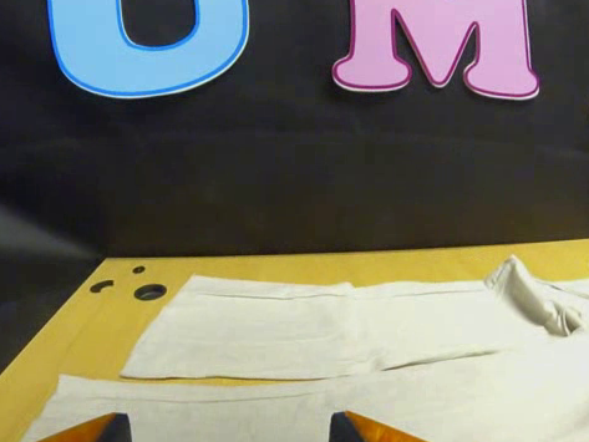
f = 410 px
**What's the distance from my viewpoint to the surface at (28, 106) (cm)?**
Close to 49.3 centimetres.

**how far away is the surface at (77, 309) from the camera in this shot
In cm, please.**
52.7 centimetres or so.

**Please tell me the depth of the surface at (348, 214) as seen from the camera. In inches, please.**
Its depth is about 25.0 inches.

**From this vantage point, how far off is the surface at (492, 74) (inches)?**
Somewhere near 20.4 inches.

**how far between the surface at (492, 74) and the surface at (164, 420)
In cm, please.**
About 66.7 centimetres apart.

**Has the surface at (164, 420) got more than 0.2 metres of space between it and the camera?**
Yes

